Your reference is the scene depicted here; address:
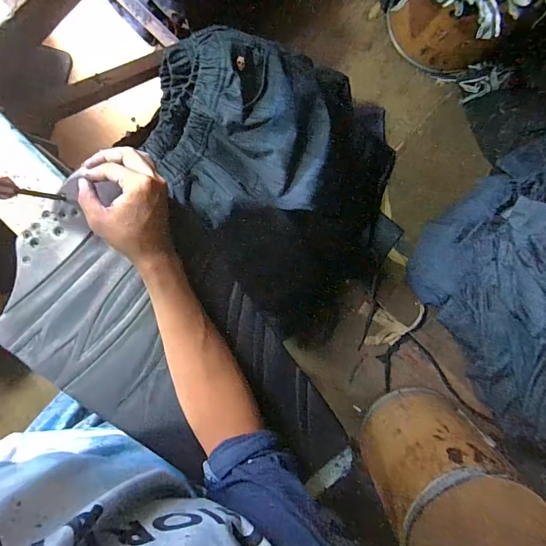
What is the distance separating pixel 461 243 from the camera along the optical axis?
1.056 m

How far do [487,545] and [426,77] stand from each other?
127.1 cm

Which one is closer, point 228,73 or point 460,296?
point 228,73

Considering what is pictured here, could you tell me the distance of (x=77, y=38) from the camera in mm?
1133

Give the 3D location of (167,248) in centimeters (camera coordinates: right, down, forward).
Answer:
(-11.4, -2.8, 39.6)

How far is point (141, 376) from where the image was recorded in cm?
45.2

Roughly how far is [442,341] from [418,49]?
0.921 meters

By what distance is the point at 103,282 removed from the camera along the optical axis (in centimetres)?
43.5

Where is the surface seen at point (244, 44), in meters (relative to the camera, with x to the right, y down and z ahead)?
(-0.048, -0.389, 0.604)

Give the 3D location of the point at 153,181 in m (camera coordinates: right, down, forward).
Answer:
(-0.121, -0.095, 0.370)

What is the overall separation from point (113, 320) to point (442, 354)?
114.9 centimetres

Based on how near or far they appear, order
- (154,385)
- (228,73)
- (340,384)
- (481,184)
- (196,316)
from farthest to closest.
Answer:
(340,384) > (481,184) > (228,73) > (154,385) > (196,316)

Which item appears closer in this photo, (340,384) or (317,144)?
(317,144)

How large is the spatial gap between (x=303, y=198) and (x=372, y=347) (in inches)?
28.65

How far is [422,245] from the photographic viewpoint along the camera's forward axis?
115.7cm

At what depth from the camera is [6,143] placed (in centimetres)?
42.5

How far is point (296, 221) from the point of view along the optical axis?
123.1 centimetres

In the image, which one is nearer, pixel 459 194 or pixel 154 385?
pixel 154 385

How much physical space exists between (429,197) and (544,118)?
379mm

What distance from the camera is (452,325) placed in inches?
43.55

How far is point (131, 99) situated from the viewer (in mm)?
1173

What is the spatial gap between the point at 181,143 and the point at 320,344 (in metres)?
0.871

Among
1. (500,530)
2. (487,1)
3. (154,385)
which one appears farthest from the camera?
(500,530)
